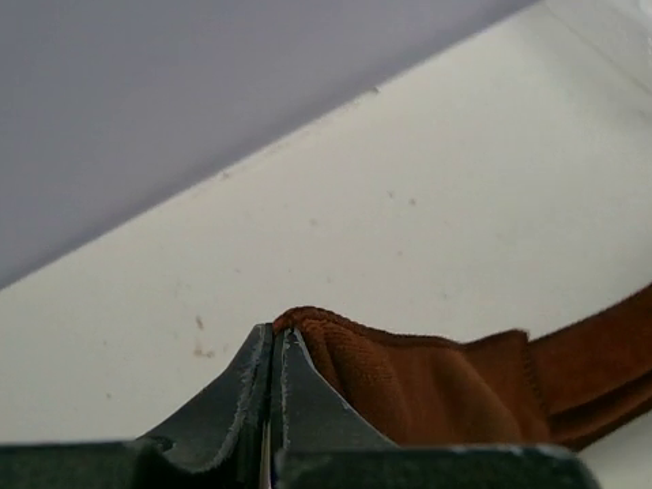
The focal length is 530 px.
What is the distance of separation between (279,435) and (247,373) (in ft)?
0.093

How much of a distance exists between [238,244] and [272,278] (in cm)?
6.8

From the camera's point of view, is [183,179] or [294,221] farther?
[183,179]

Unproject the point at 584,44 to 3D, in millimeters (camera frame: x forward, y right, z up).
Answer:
(691, 334, 258)

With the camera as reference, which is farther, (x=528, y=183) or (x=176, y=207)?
(x=176, y=207)

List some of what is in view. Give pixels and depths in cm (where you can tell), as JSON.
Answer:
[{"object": "cloth", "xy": [434, 384]}, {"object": "basket", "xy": [605, 17], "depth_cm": 59.8}]

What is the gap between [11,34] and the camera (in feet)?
1.583

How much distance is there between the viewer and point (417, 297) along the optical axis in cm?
49.4

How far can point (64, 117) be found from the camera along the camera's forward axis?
550mm

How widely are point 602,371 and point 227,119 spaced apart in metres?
0.486

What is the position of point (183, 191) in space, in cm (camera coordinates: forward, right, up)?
(66.5, -18.1, 6.7)

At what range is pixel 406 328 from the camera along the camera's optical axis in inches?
18.70

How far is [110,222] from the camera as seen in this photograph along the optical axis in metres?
0.649

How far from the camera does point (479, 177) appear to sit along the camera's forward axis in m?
0.577

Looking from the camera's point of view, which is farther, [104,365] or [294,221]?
[294,221]

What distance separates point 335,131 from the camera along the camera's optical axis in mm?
681

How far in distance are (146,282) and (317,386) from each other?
517mm

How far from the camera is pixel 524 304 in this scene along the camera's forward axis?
0.467m
